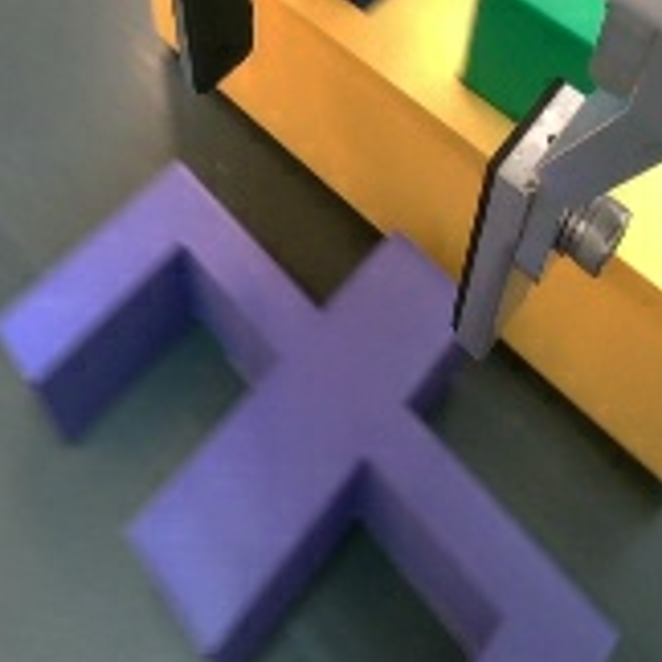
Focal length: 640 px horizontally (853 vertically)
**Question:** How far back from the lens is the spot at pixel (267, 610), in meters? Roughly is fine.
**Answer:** 0.16 m

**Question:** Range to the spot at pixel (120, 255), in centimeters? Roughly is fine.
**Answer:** 18 cm

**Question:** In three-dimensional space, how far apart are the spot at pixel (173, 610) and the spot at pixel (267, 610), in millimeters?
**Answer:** 30 mm

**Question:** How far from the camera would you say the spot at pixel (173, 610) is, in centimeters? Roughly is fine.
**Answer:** 17 cm

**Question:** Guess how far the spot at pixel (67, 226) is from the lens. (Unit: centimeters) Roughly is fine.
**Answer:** 23 cm

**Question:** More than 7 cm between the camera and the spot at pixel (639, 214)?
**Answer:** yes

